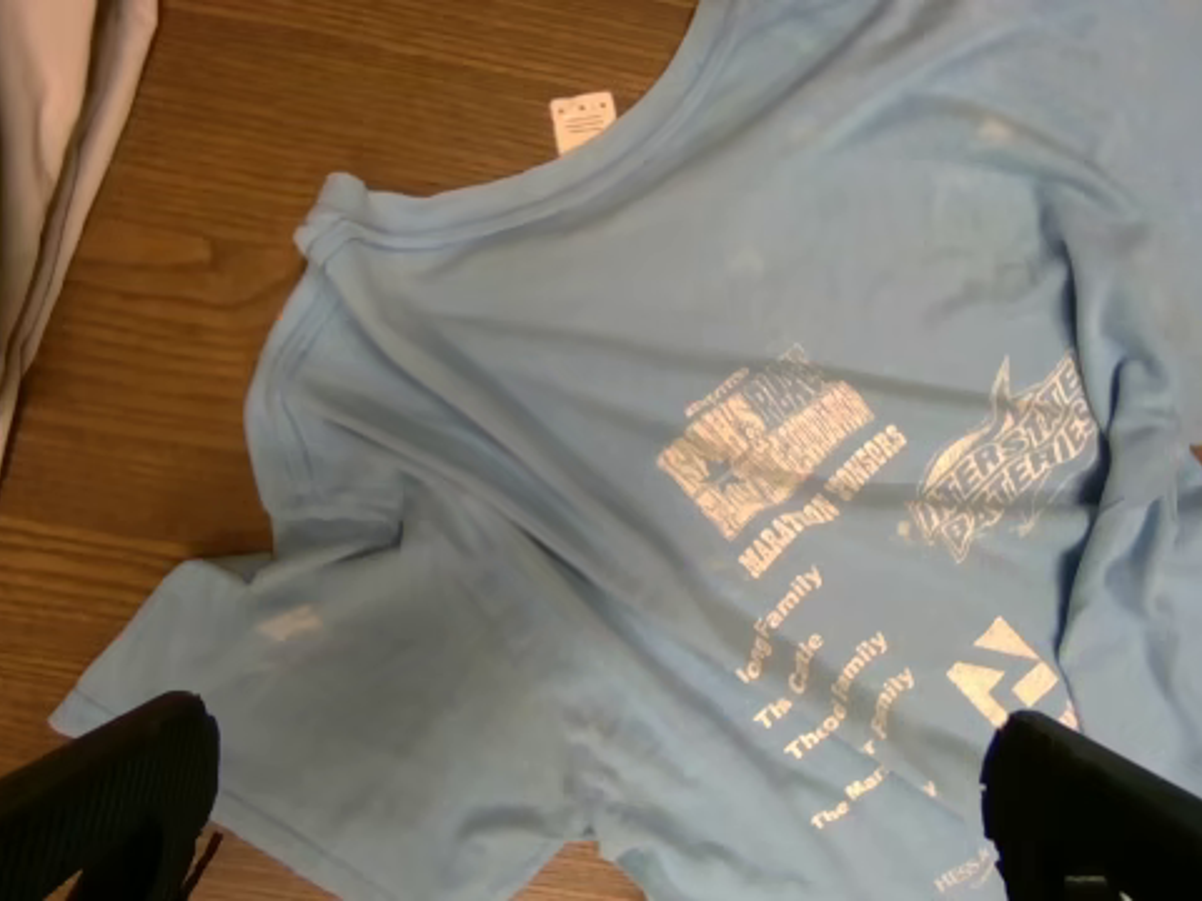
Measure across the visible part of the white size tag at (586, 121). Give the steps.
Physical span ≈ 2.6 cm
Endpoints: (553, 127), (615, 117)
Apparent span = sqrt((615 - 553)^2 + (127 - 117)^2) = 63 px
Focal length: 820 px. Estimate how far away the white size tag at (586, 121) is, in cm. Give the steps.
Distance from the camera = focal length * physical span / apparent span = 820 * 2.6 / 63 = 33.8 cm
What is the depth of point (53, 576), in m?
0.320
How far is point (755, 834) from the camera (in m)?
0.351
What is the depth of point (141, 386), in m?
0.321
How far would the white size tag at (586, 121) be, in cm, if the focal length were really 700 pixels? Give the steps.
Distance from the camera = focal length * physical span / apparent span = 700 * 2.6 / 63 = 28.9 cm
